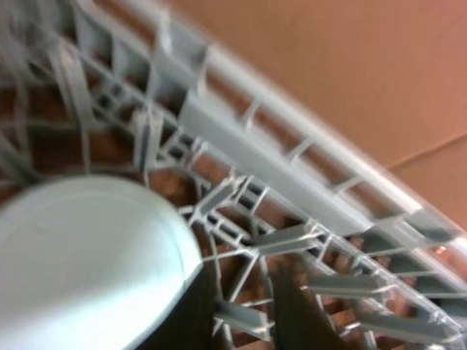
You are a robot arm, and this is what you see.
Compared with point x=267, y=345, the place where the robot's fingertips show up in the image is higher.
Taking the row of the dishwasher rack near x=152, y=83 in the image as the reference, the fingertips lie below it.
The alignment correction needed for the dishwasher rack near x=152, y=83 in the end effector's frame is 6.2 cm to the left and 3.6 cm up.
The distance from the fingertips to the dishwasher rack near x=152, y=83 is 17.6 cm.
